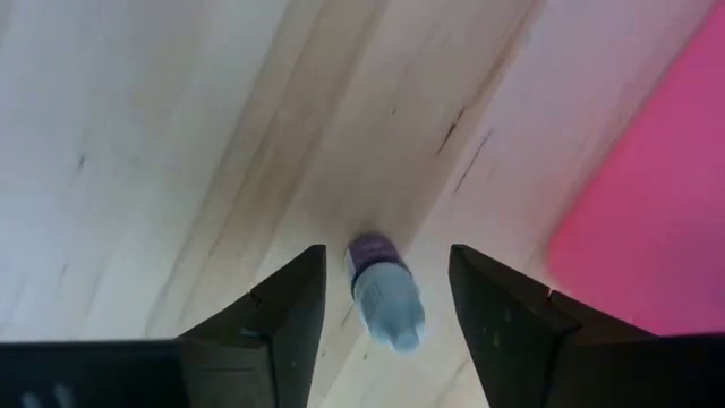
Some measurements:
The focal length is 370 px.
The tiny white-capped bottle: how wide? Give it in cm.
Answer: 1.7 centimeters
